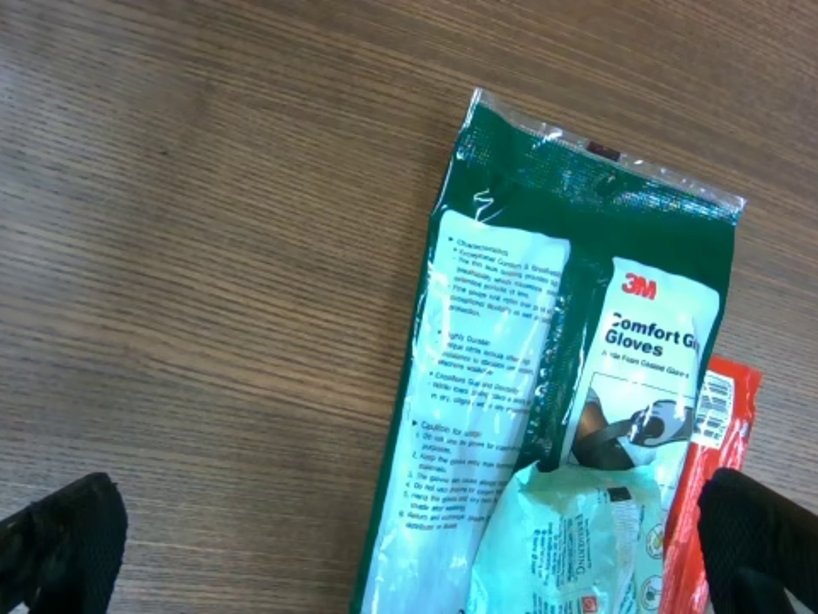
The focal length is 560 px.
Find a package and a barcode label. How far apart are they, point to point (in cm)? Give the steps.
Package: pixel (580, 253), depth ≈ 21.2 cm
Barcode label: pixel (716, 389), depth ≈ 23.8 cm
Gap across the image ≈ 8.8 cm
Depth gap = 23.8 - 21.2 = 2.6 cm
Total distance = sqrt(gap across the image^2 + depth gap^2) = sqrt(8.8^2 + 2.6^2) = 9.2 cm
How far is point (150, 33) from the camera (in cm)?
18.4
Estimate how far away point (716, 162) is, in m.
0.246
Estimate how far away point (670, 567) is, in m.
0.233
